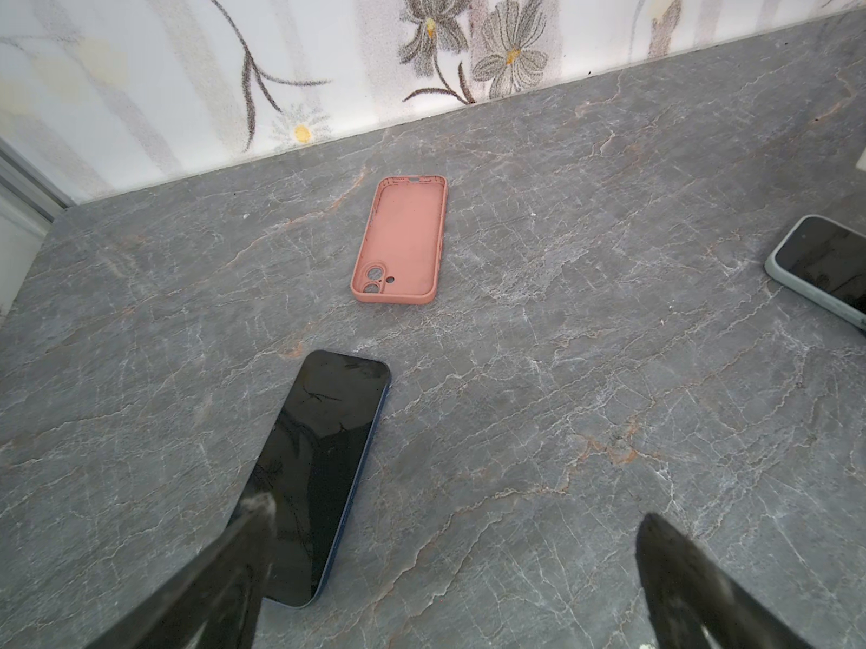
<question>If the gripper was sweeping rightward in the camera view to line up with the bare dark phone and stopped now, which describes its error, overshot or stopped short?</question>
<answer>Overshot</answer>
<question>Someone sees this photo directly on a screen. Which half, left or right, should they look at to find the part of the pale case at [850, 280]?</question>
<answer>Right</answer>
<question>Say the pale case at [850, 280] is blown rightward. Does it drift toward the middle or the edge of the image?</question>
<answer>The edge</answer>
